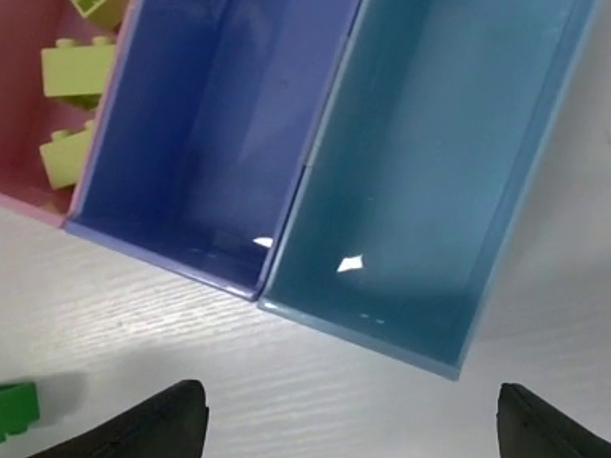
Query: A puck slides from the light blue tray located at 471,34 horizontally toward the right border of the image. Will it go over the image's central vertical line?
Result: no
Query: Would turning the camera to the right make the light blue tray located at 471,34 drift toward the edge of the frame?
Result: no
